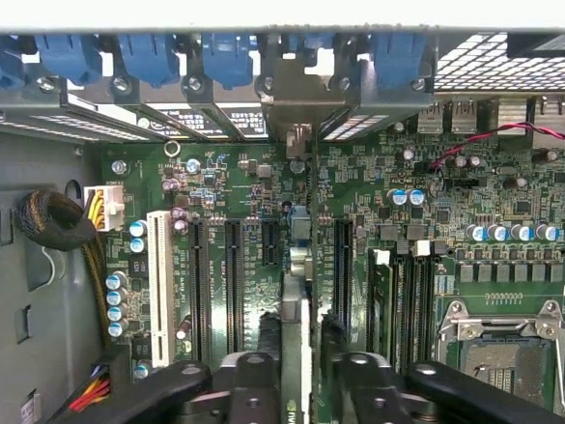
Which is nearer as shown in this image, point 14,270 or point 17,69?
point 17,69

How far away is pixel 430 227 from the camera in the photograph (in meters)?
0.22

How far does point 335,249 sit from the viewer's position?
0.708 feet

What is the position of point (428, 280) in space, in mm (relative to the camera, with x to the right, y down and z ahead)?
(84, 39, 218)

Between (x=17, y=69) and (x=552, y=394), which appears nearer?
(x=17, y=69)

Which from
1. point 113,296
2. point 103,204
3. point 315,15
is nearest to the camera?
point 315,15

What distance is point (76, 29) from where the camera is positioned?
63 millimetres

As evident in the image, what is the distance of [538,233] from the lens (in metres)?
0.22

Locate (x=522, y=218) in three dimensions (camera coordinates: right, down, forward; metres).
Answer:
(0.138, 0.004, 0.217)

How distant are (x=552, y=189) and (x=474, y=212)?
4.7cm

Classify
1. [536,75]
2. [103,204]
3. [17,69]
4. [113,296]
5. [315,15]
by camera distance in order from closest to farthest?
[315,15]
[17,69]
[536,75]
[103,204]
[113,296]

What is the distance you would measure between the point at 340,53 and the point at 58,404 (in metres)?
0.20

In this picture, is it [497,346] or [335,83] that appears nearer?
[335,83]

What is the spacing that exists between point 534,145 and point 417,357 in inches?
5.18

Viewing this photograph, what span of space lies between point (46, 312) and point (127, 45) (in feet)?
0.47

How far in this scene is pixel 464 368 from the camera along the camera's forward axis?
0.22m

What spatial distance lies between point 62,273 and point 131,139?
0.240 feet

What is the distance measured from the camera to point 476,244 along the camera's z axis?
0.716 feet

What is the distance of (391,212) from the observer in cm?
21.6

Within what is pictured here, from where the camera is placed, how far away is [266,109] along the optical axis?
11.4cm

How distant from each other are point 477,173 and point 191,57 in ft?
0.58

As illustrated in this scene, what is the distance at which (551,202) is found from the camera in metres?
0.22

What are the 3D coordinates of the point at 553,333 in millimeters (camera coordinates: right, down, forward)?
(159, 71, 221)
